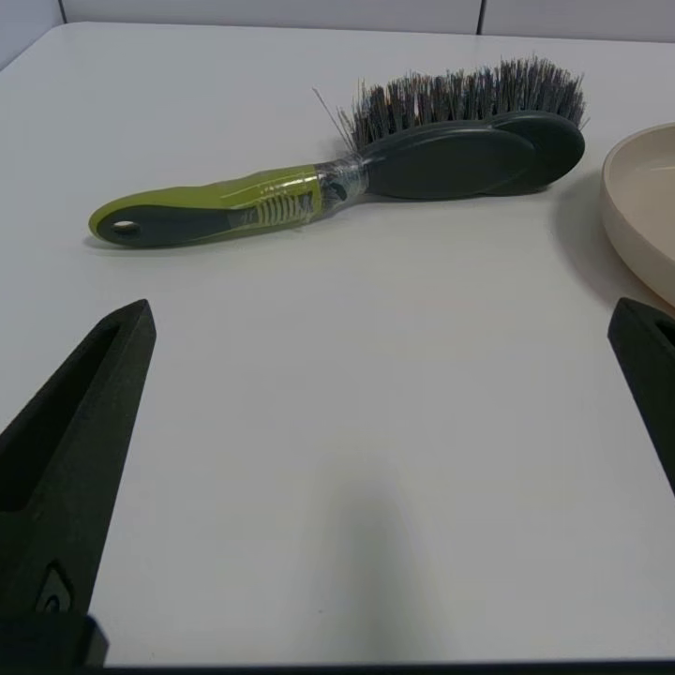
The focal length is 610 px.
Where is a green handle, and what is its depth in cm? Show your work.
Position in the image: (171, 217)
Endpoints: (91, 230), (321, 191)
Apparent span = √((321 − 91)² + (230 − 191)²) = 233 px
Physical span ≈ 11.6 cm
Depth = focal length × physical span ÷ apparent span = 610 × 11.6 ÷ 233 = 30.4 cm
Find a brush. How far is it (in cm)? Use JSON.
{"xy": [458, 134], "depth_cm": 32.5}
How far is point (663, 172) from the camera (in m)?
0.366
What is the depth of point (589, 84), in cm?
50.6
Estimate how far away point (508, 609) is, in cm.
17.9
